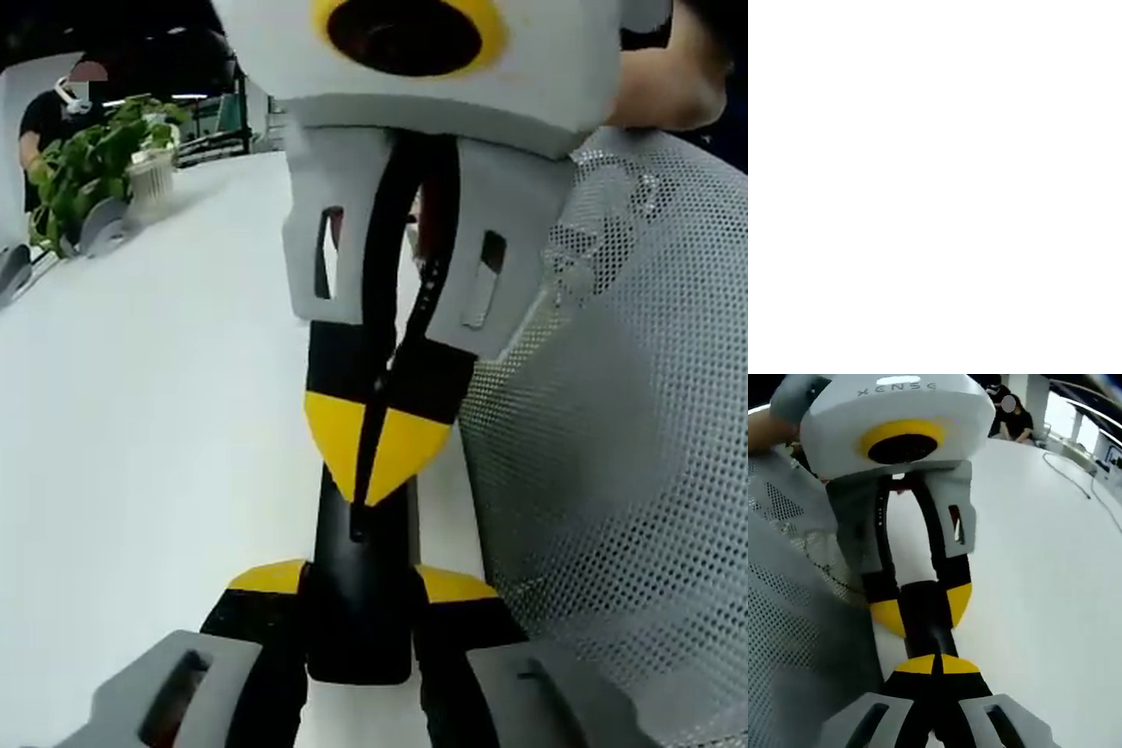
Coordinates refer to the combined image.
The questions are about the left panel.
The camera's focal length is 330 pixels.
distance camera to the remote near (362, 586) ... 10.2 cm.
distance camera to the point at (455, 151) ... 7.5 cm.
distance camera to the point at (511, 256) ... 7.7 cm.
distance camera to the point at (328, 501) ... 12.7 cm.
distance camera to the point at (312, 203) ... 8.3 cm.
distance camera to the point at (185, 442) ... 15.6 cm.
